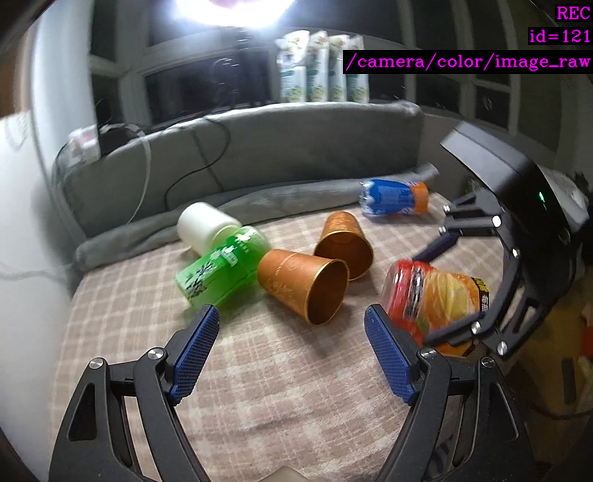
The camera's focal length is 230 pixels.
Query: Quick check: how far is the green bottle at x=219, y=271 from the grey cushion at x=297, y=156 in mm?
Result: 281 mm.
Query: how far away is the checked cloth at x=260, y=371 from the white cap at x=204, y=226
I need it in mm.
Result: 198 mm.
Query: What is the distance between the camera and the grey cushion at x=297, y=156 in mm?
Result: 415 mm.
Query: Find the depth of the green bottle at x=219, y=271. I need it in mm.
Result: 238 mm.
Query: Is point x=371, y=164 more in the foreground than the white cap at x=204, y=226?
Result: No.
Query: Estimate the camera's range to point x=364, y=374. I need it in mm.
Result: 182 mm.
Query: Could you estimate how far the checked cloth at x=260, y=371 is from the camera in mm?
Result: 195 mm.
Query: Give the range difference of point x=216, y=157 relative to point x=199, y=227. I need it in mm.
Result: 72 mm.
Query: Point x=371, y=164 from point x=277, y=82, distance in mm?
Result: 828 mm.
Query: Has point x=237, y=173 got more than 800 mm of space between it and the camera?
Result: No.
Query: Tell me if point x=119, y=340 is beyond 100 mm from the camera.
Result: Yes.
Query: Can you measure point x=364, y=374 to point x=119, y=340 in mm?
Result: 294 mm.
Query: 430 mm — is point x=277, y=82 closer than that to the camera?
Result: No.
